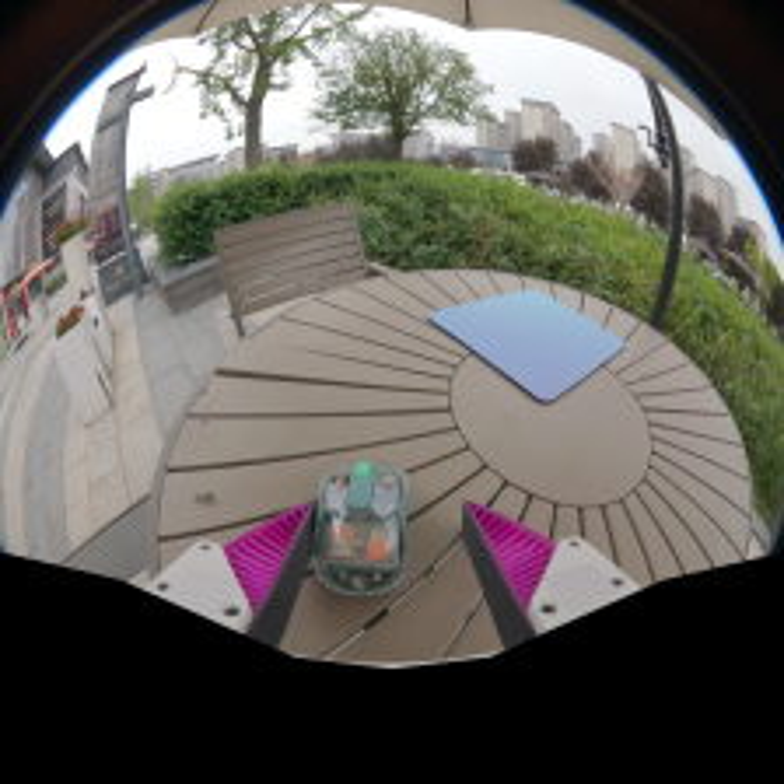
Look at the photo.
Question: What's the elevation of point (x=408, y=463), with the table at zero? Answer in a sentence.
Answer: It's 0.0 centimetres up.

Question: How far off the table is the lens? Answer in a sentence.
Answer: It's 19.6 centimetres up.

